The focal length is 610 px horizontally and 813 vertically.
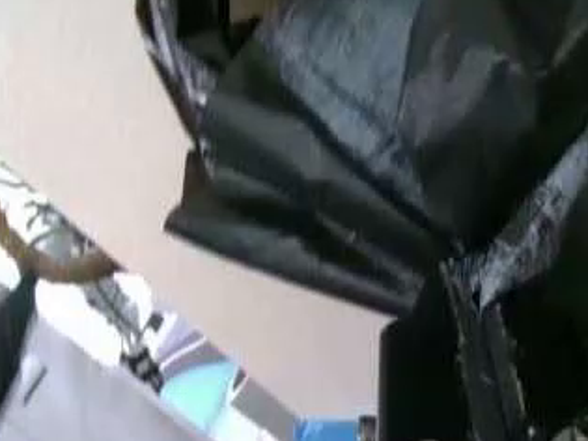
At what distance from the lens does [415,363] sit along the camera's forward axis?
4.48 inches

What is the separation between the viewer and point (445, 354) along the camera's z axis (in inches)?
4.52

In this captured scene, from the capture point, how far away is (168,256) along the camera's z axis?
677 mm

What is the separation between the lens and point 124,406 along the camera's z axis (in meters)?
1.23

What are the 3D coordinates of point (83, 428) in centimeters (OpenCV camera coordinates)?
(-39.1, 29.6, 119.2)

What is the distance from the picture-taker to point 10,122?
66.8 cm

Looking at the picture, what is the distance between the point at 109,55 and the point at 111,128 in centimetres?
6.7

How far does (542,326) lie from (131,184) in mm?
560

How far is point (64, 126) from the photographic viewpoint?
2.068 ft

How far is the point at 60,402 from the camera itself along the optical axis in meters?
1.20

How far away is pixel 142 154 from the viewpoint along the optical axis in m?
0.60

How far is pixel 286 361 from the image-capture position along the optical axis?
689mm

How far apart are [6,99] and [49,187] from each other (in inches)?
3.26

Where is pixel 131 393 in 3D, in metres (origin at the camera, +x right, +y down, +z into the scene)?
(-0.316, 0.259, 1.250)

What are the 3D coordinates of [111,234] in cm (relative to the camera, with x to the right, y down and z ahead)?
(-19.5, 1.3, 70.2)
